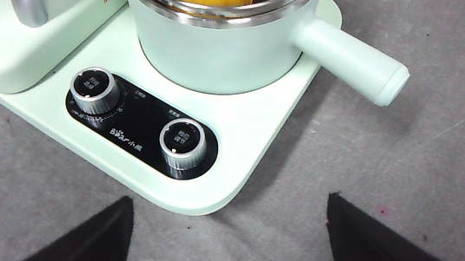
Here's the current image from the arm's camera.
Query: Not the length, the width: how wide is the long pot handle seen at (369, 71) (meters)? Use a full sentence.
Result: The long pot handle seen at (369, 71) is roughly 0.028 m across.
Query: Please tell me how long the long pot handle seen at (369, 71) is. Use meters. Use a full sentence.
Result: The true length of the long pot handle seen at (369, 71), not its pixel size, is 0.080 m.
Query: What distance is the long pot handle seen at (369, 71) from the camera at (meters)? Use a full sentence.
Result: The distance between the lens and the long pot handle seen at (369, 71) is 0.259 m.
